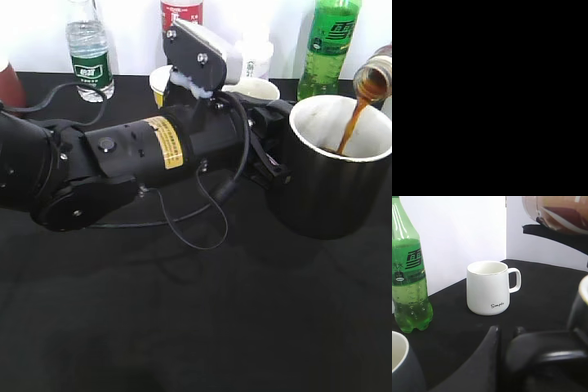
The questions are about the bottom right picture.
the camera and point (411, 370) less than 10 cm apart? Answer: No
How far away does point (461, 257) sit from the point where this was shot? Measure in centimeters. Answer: Point (461, 257) sits about 56.3 cm away.
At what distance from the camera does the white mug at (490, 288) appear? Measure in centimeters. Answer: The white mug at (490, 288) sits about 38.4 cm away.
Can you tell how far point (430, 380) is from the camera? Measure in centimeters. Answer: Estimated at 27.2 cm.
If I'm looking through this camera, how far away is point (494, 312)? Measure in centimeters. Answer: The camera is 40.2 cm from point (494, 312).
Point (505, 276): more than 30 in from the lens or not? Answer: No
